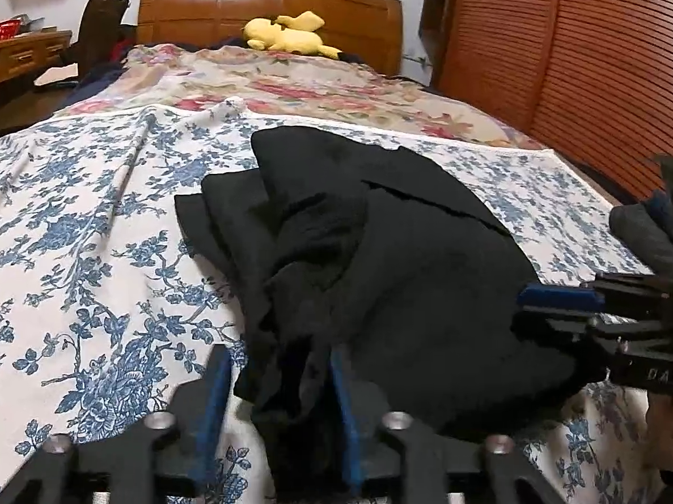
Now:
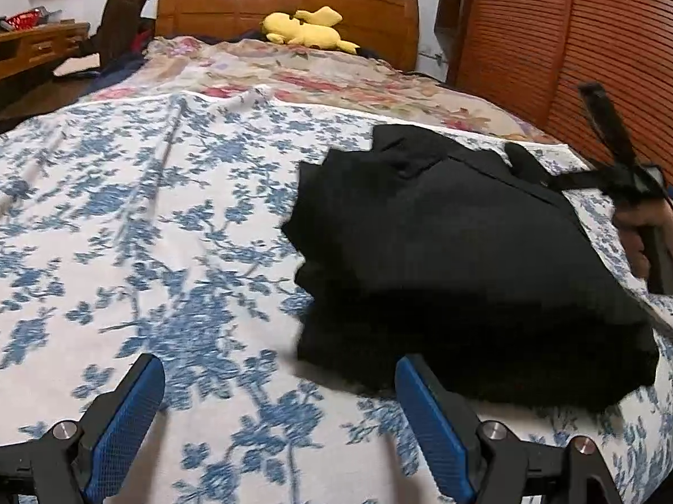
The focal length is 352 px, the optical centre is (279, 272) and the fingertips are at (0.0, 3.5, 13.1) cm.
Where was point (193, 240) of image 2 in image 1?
[140, 280]
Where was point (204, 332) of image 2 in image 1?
[136, 391]
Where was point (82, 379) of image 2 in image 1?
[24, 434]
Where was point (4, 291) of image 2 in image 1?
out of view
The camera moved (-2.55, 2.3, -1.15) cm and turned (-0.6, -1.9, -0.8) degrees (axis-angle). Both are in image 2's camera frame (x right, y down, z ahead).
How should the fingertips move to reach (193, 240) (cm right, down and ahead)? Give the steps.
Match in image 1: (140, 280)
Lens distortion: too large to triangulate
Depth by eye ~ 23.2 cm
Right of the camera ~ -5.8 cm
Down from the camera ~ -2.2 cm
Offset = (right, down, depth) - fingertips = (-5.8, -2.2, 23.2) - (0.0, 3.5, 13.1) = (-5.8, -5.7, 10.1) cm
If I closed now, would that point be between the fingertips? no
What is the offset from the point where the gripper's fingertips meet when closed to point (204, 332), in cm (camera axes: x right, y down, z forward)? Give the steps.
Match in image 1: (136, 391)
Lens distortion: too large to triangulate
Depth by eye ~ 15.4 cm
Right of the camera = (x - centre x) * depth / focal length = (204 - 279) * 15.4 / 352 = -3.3 cm
Down from the camera = (y - centre y) * depth / focal length = (332 - 272) * 15.4 / 352 = 2.6 cm
Offset = (right, down, depth) - fingertips = (-3.3, 2.6, 15.4) - (0.0, 3.5, 13.1) = (-3.3, -0.9, 2.3) cm
If I closed now, would that point be between the fingertips? no
